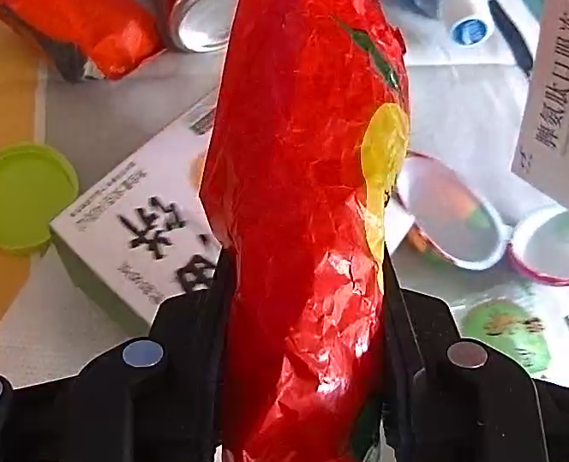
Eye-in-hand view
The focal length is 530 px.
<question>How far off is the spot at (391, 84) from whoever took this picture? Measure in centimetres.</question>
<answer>11.2 cm.</answer>
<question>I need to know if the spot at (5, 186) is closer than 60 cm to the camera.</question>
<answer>Yes.</answer>
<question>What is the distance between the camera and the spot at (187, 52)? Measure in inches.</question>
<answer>11.5 in.</answer>
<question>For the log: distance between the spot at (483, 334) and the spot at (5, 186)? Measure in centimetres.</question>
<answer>23.5 cm.</answer>
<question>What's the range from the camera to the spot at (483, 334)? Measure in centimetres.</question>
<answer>21.9 cm.</answer>
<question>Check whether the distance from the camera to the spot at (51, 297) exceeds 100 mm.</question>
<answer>Yes.</answer>
